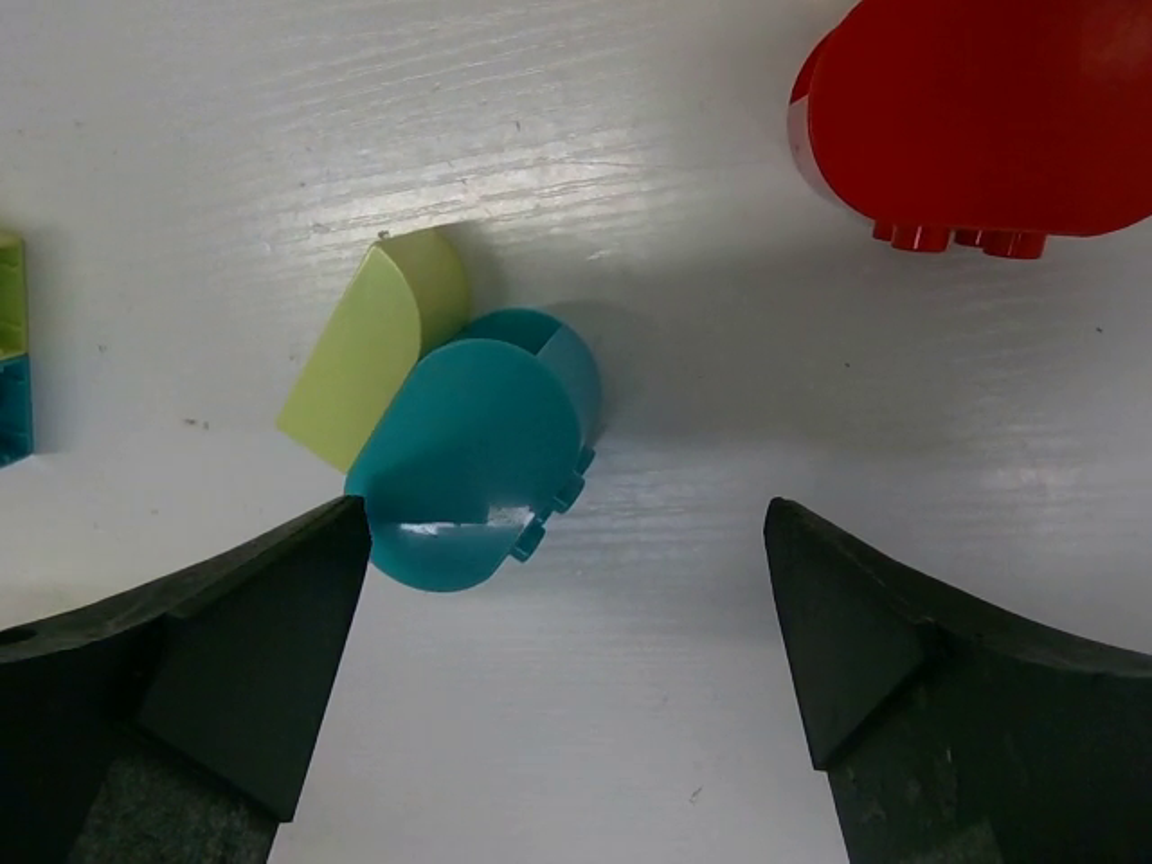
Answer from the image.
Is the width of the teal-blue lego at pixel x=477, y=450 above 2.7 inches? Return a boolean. false
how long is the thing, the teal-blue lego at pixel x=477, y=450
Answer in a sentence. Judging from the image, the teal-blue lego at pixel x=477, y=450 is about 2.7 inches long.
